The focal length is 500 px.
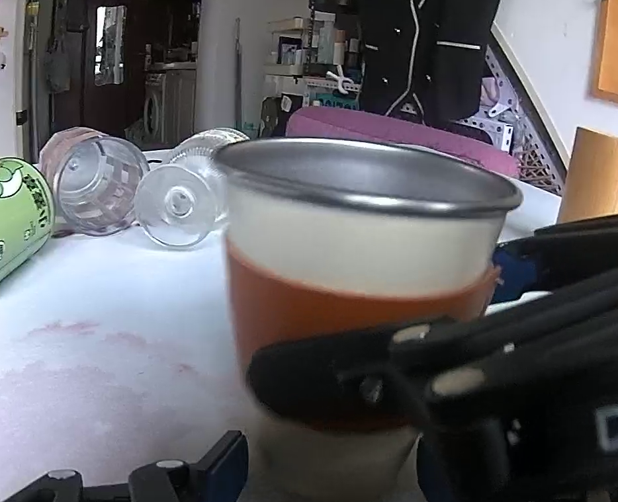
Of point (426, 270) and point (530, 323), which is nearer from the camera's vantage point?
point (530, 323)

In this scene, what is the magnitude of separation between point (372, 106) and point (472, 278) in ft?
4.012

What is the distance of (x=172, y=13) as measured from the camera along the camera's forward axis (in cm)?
402.5

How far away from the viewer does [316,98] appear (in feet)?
5.389

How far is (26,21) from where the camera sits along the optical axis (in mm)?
2083

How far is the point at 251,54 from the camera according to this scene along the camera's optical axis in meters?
2.456

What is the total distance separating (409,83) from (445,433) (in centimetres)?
115.9

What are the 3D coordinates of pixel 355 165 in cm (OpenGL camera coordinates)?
(1.5, 2.8, -15.9)

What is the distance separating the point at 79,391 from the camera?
0.616 feet

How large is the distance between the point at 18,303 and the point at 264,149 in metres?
0.197

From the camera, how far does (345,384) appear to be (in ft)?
0.313

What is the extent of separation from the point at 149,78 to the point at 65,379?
4.253 metres

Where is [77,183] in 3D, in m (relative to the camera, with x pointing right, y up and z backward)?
(-0.175, 0.056, -0.347)

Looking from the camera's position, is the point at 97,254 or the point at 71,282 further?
the point at 97,254

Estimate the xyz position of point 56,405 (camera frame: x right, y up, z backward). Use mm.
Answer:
(-105, -60, -178)

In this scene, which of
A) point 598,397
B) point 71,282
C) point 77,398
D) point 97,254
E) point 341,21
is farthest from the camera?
point 341,21

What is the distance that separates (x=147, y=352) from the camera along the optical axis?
220 mm

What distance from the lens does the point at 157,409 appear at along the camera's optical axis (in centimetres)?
18.4

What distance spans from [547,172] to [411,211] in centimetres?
92.0

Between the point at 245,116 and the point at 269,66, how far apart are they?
447 mm

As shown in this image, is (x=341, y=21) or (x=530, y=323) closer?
(x=530, y=323)

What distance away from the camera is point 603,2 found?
68.8cm

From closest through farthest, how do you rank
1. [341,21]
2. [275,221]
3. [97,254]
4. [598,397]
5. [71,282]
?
[598,397] < [275,221] < [71,282] < [97,254] < [341,21]
